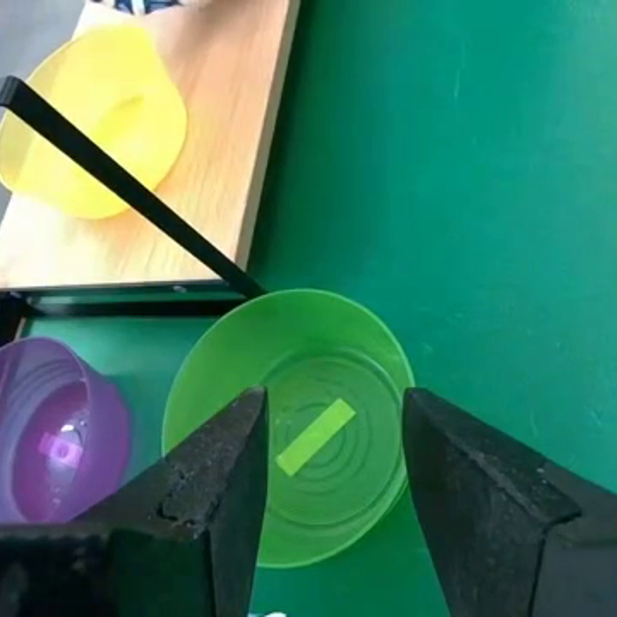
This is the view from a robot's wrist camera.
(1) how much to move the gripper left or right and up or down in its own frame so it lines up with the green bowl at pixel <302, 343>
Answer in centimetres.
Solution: The gripper should go 0.2 centimetres to the left and 5.6 centimetres down.
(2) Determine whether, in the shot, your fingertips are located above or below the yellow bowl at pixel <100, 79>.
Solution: The fingertips appear below the yellow bowl at pixel <100, 79> in the shot.
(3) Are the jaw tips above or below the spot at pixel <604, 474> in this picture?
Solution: The jaw tips appear above the spot at pixel <604, 474> in the picture.
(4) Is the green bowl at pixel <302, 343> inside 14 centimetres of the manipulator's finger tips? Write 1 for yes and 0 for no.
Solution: 0
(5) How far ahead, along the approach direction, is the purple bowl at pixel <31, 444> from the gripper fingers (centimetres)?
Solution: Estimated 20.0 centimetres.
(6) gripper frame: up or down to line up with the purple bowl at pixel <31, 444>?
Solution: Go down.
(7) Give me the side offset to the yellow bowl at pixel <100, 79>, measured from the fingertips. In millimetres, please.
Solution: From here, 132 millimetres to the left.
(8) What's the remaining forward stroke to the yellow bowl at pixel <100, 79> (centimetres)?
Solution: Around 29.3 centimetres forward.
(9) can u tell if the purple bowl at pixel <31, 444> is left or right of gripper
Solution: Left, no doubt.
